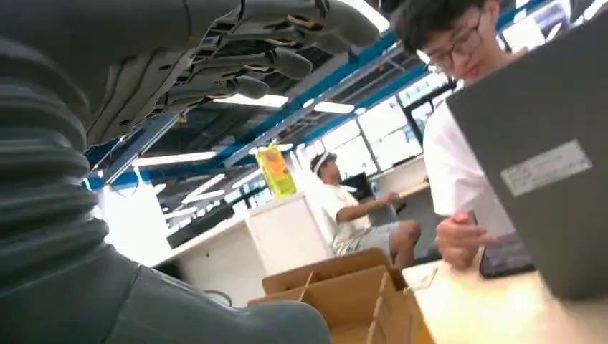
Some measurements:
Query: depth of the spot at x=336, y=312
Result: Around 32.6 centimeters
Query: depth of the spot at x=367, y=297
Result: Around 30.7 centimeters
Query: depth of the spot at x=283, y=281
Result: Around 39.2 centimeters
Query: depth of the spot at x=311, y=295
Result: Around 34.1 centimeters
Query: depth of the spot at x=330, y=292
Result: Around 32.8 centimeters
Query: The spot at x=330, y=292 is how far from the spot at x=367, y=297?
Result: Around 4.2 centimeters
